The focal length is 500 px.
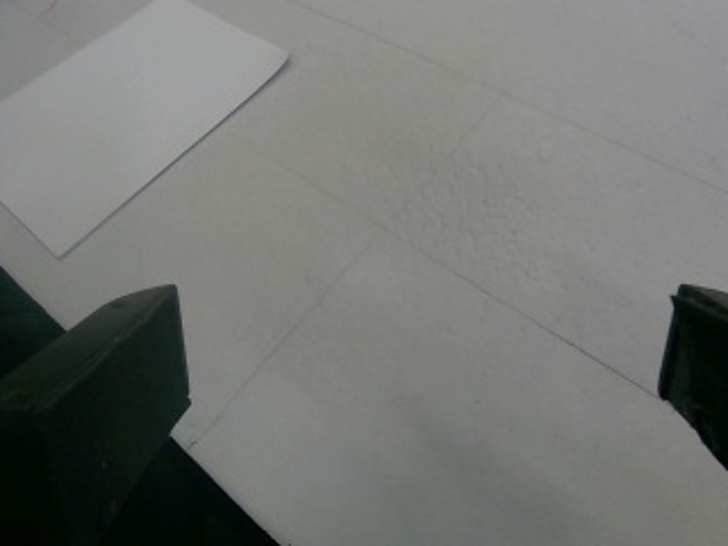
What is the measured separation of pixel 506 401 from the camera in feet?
0.541

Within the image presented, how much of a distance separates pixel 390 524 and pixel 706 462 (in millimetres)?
100

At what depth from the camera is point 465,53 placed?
9.66 inches

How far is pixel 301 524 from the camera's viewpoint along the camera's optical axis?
0.507 feet

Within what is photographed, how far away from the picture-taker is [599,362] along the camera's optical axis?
16.7 cm

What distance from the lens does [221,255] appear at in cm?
20.4

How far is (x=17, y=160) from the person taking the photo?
0.791 ft

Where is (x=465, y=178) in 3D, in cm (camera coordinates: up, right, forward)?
(4.0, 4.3, 20.9)

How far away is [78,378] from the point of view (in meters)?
0.065

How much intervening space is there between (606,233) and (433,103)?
3.87 inches

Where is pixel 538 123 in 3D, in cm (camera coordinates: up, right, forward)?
(6.7, 7.8, 22.0)

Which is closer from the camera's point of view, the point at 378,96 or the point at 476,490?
the point at 476,490

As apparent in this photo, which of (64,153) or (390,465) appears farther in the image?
(64,153)

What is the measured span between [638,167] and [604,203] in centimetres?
2.5

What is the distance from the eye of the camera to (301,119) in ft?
0.772

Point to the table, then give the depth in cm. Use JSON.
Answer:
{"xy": [533, 205], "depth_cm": 19.9}

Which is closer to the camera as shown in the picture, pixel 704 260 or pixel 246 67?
pixel 704 260

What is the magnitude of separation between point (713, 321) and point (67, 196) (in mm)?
247
